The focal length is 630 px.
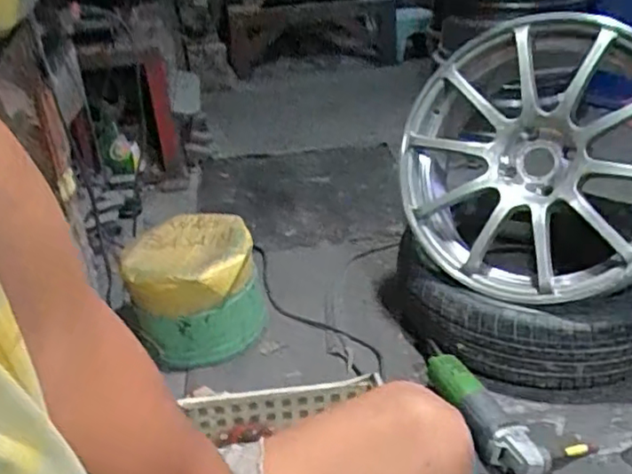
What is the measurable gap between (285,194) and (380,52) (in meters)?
1.297

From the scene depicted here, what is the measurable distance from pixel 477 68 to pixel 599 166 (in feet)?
1.503

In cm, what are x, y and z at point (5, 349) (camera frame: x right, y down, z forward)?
(-11.8, 4.3, 23.9)

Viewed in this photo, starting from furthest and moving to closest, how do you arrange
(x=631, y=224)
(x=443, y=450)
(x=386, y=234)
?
(x=386, y=234), (x=631, y=224), (x=443, y=450)

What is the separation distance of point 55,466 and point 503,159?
963 mm

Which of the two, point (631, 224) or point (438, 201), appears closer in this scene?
point (438, 201)

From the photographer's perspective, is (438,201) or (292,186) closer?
(438,201)

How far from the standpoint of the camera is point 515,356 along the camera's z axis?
104.0cm

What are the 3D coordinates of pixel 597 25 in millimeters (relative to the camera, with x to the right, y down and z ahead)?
(460, -345, 1023)

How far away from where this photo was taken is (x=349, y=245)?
1.551m

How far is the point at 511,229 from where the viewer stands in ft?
4.801

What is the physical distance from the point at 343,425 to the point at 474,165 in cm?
78.8

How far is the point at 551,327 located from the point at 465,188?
29.3 centimetres

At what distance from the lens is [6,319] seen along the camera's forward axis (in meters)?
0.238

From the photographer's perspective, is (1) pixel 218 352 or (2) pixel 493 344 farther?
(1) pixel 218 352

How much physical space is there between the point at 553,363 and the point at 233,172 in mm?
1141

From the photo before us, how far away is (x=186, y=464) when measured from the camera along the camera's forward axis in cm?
33.5

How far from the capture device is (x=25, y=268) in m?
0.244

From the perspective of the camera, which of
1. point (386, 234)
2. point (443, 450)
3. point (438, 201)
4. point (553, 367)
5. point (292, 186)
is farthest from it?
point (292, 186)

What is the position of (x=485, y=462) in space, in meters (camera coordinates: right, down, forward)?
(0.249, 0.333, 0.924)

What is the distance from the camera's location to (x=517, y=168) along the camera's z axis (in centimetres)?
110.2

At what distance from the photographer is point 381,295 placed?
1.279 meters

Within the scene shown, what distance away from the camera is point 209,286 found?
43.83 inches
